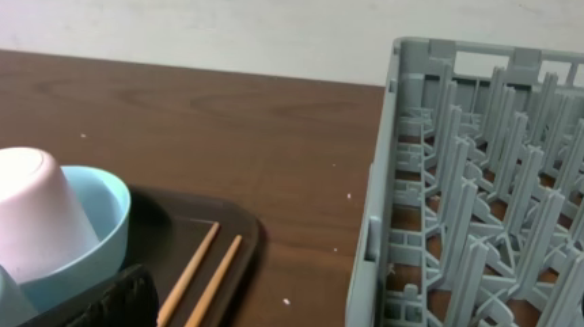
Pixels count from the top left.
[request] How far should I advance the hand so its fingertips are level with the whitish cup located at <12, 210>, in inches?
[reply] 5.0 inches.
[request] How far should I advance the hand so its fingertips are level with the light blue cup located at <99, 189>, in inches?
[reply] 7.9 inches.
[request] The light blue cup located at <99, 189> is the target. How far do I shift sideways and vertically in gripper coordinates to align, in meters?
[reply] 0.189 meters left and 0.092 meters down.
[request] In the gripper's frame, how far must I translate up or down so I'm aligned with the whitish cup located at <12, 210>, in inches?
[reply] 2.5 inches down.
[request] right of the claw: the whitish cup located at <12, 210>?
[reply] No.
